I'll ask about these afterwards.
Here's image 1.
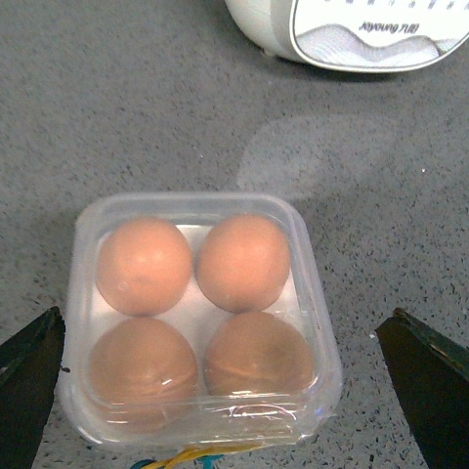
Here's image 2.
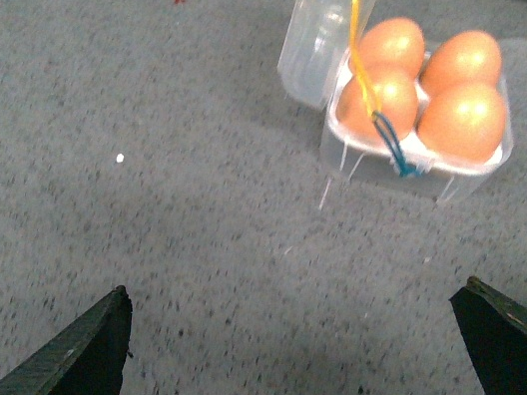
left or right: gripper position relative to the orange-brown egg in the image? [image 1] right
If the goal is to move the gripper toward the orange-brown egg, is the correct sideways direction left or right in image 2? right
